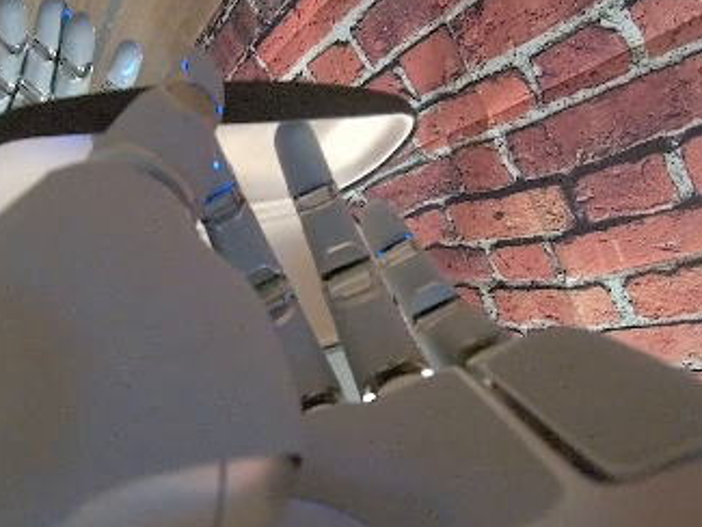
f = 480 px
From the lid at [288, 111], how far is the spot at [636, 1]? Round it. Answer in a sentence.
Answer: A string stretched from the lid at [288, 111] to the spot at [636, 1] would measure 46 cm.
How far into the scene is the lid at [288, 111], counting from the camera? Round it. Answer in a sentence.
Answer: The lid at [288, 111] is at a depth of 16 cm.
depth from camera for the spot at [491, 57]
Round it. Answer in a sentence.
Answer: The spot at [491, 57] is at a depth of 59 cm.
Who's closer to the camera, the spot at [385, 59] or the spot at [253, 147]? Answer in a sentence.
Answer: From the camera's viewpoint, the closer of the spot at [385, 59] and the spot at [253, 147] is the spot at [253, 147].
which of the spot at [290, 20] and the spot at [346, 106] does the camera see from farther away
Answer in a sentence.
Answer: Of the spot at [290, 20] and the spot at [346, 106], the camera is farther from the spot at [290, 20].
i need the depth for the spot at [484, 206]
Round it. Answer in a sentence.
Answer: The range from the camera to the spot at [484, 206] is 71 cm.
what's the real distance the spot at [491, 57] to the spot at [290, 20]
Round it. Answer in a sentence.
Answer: The distance from the spot at [491, 57] to the spot at [290, 20] is 28 cm.
